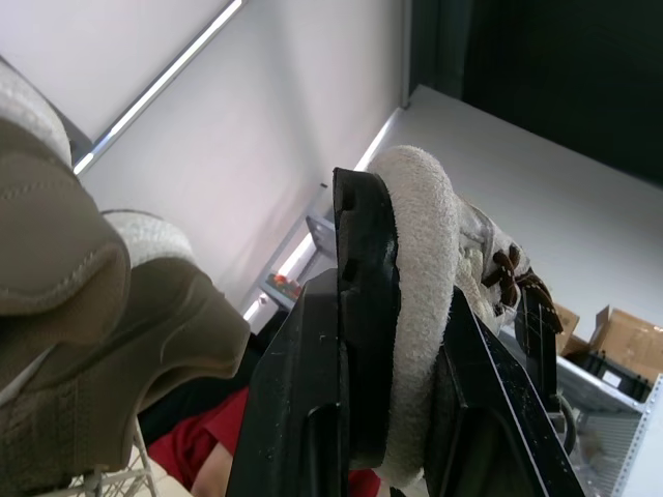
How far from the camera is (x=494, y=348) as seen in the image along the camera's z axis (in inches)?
2.57

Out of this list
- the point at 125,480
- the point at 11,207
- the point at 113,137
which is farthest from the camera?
the point at 113,137

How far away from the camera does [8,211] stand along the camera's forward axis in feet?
0.301

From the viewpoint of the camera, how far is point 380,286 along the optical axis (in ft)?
0.225

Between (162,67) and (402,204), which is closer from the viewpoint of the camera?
(402,204)

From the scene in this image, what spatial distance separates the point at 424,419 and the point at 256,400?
0.088 feet

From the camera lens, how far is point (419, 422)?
0.065 metres

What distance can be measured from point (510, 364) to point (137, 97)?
1.202 m

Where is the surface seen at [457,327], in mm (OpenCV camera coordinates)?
(20, 13, 67)

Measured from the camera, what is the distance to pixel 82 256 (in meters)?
0.093

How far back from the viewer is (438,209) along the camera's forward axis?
0.236 feet

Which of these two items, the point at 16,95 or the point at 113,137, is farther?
the point at 113,137

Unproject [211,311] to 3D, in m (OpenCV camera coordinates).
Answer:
(-0.059, 0.031, 0.194)

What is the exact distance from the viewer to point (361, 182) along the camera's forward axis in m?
0.083

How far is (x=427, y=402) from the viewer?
2.52 inches

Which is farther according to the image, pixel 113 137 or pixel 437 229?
pixel 113 137

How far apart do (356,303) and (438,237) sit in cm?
1.8

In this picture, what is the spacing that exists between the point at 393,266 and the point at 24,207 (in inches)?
3.46

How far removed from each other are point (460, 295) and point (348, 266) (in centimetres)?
2.3

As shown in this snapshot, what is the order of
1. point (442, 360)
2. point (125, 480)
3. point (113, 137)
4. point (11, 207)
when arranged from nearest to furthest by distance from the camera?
point (442, 360)
point (11, 207)
point (125, 480)
point (113, 137)

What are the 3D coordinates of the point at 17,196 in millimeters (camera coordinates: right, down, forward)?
(-76, -12, 96)

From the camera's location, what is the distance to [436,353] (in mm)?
64
